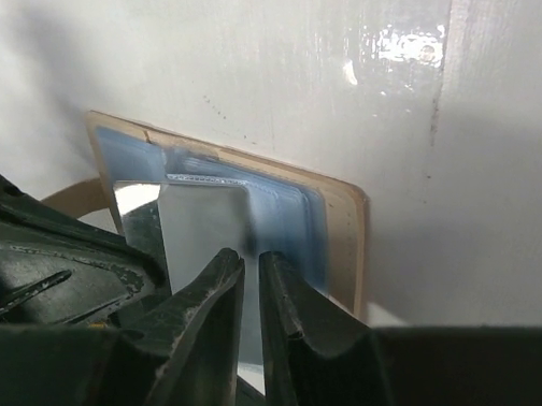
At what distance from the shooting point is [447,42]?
86 millimetres

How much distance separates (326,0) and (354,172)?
45 millimetres

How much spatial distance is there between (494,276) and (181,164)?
0.381 ft

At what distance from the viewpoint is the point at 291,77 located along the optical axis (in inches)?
4.57

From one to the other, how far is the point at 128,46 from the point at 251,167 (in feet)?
0.228

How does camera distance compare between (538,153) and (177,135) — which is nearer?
(538,153)

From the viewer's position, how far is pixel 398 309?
0.133 meters

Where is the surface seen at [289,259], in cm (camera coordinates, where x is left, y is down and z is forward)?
(-0.7, 2.0, 14.9)

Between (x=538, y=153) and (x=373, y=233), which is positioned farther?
(x=373, y=233)

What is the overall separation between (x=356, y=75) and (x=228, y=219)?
0.247ft

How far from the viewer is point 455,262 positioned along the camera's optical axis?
111mm

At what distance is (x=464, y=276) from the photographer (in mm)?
111

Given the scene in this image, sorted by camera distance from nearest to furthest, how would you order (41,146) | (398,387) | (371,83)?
(398,387) < (371,83) < (41,146)

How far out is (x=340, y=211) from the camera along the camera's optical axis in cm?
12.6

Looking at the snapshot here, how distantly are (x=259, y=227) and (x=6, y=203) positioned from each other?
11.4 cm

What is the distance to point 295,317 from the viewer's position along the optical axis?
0.271 ft

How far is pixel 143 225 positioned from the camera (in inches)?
7.07

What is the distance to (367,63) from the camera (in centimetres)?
9.9

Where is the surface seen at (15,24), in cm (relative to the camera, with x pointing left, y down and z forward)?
(13.6, -9.5, 21.8)

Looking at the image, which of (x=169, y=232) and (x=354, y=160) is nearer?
(x=354, y=160)

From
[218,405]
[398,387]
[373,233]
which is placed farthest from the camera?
[373,233]

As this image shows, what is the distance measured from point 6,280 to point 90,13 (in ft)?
0.381

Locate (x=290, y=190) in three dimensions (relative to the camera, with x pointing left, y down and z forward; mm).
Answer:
(-6, -4, 134)
